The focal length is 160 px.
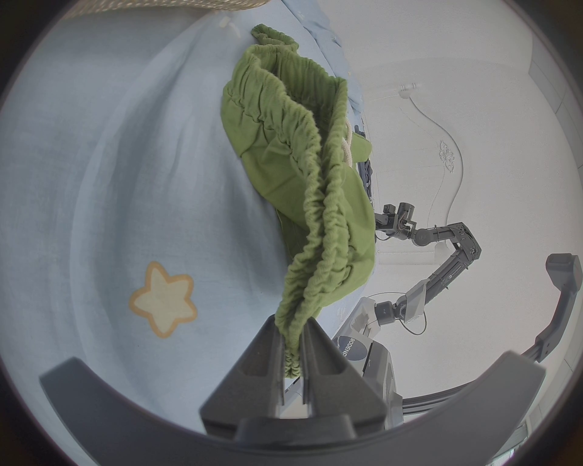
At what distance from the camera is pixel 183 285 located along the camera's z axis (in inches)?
2.92

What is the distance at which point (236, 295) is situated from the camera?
0.10m

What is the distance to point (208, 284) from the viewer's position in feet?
0.28

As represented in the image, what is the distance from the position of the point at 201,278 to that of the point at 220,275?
0.52 inches

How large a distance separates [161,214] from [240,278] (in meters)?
0.07

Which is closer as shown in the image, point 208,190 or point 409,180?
point 208,190

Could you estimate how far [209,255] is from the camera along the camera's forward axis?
0.296ft

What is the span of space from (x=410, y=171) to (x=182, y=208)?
1181 mm

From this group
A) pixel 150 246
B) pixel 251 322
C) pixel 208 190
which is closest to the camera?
pixel 150 246

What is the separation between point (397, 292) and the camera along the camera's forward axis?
2.494ft

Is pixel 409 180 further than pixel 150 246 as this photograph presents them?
Yes

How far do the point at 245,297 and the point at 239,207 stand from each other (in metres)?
0.07

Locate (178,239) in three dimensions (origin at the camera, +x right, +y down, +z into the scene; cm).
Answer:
(-6.2, 0.3, 7.5)

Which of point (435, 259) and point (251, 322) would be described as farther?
point (435, 259)

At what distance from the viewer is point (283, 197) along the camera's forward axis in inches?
4.90

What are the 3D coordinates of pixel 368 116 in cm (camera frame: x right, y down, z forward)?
(60.6, -92.7, 99.1)

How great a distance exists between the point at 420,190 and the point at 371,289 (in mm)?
683

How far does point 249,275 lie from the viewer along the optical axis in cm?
11.6

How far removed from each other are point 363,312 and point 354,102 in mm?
986

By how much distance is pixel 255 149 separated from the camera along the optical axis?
0.345 ft

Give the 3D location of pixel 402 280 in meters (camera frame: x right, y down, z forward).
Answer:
(0.651, 0.275, 0.785)

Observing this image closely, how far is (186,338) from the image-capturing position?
0.07m

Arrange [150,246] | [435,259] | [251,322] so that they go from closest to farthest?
[150,246]
[251,322]
[435,259]
